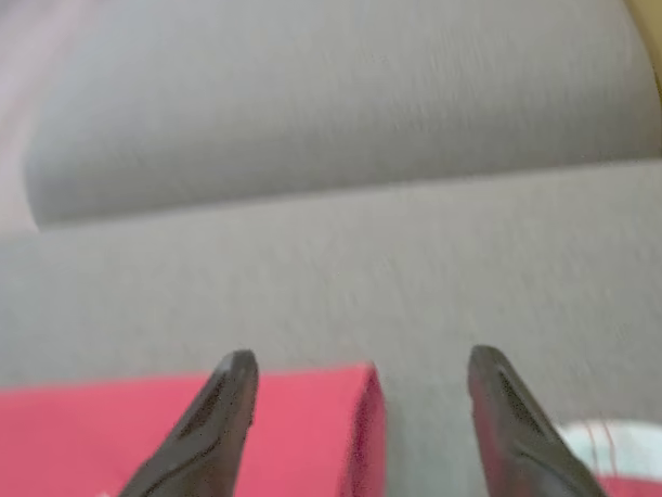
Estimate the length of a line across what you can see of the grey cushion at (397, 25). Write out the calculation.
Real span ~ 50.0 cm
Endpoints: (64, 63), (621, 1)
Span in the image = sqrt((621 - 64)**2 + (63 - 1)**2) = 560 px
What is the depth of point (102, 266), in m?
0.294
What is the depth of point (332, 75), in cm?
41.2
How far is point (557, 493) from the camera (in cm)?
7.3
